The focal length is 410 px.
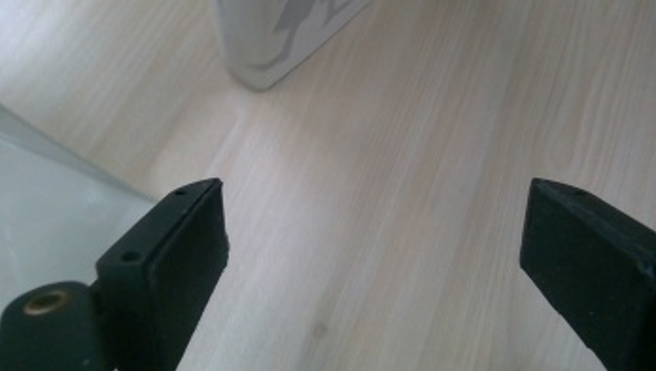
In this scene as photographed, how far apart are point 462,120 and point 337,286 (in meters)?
0.104

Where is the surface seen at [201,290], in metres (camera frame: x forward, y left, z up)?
(0.083, 0.026, -0.021)

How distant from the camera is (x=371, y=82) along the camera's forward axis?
21.5cm

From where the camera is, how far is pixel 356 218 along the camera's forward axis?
0.191m

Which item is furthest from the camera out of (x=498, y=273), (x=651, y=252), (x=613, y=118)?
(x=613, y=118)

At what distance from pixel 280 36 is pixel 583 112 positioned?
0.156 m

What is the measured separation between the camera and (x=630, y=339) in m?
0.064

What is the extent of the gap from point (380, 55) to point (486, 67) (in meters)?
0.057

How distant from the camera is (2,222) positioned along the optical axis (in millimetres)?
195

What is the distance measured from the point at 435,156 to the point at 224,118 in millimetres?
108

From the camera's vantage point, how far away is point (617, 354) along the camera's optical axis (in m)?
0.066

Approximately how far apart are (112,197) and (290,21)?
0.118 m

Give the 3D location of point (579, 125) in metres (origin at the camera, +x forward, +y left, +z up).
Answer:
(0.204, -0.127, 0.030)

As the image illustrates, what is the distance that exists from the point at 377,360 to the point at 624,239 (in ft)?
0.411

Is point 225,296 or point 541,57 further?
point 541,57

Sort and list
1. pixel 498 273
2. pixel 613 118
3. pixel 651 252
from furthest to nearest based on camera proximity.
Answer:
pixel 613 118
pixel 498 273
pixel 651 252

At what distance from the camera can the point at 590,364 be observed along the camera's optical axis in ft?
0.549

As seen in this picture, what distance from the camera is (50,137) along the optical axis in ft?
0.688

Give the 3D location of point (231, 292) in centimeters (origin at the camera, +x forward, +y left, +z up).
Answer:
(18.1, 4.2, -4.7)

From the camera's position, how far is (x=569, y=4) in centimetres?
23.0

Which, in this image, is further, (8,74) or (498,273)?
(8,74)

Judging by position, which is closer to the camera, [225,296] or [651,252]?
[651,252]

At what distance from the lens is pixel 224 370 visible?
17.1 cm
